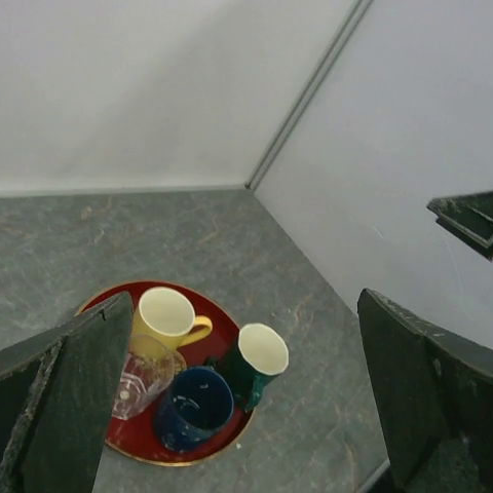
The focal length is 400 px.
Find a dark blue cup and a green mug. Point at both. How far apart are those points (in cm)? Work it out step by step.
Dark blue cup: pixel (196, 406), depth ≈ 57.8 cm
Green mug: pixel (256, 358), depth ≈ 56.4 cm
Offset in the image plane ≈ 11.2 cm
Depth offset = 57.8 - 56.4 = 1.4 cm
Straight-line distance = √(offset in the image plane² + depth offset²) = √(11.2² + 1.4²) = 11.3 cm
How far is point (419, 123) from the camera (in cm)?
83.8
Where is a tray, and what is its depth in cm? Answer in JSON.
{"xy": [133, 437], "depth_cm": 51.8}
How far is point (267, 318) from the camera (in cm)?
80.1
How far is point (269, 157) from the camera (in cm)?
110.9
